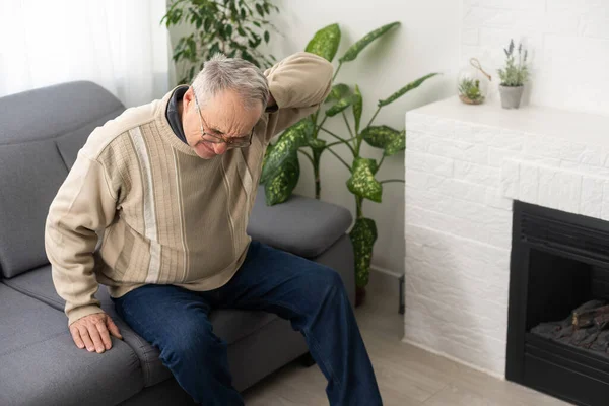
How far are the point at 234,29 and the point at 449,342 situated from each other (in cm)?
145

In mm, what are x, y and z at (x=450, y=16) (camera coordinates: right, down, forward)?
(467, -597, 2613)

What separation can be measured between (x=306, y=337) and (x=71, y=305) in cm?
60

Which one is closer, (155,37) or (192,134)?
(192,134)

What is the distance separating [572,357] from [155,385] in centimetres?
118

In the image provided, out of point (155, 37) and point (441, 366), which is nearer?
point (441, 366)

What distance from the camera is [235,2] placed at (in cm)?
324

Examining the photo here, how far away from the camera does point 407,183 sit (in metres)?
2.59

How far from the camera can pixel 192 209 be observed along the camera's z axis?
2045 millimetres

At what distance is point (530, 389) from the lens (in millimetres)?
2477

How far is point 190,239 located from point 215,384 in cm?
37

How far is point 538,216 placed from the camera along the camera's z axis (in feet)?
7.46

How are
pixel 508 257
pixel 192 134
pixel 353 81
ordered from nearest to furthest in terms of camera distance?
pixel 192 134, pixel 508 257, pixel 353 81

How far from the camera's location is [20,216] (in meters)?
2.35

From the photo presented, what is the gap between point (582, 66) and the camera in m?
2.34

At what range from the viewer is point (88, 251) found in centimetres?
200

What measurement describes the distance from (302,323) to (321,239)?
37cm

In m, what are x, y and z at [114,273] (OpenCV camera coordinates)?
(-0.49, 0.18, 2.11)

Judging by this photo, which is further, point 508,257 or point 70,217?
point 508,257

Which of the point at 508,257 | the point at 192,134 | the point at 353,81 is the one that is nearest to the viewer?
the point at 192,134

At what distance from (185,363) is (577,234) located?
3.59 ft

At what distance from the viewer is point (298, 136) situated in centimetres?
271

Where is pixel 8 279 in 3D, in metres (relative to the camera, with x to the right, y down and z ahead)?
(-0.86, 0.22, 2.38)
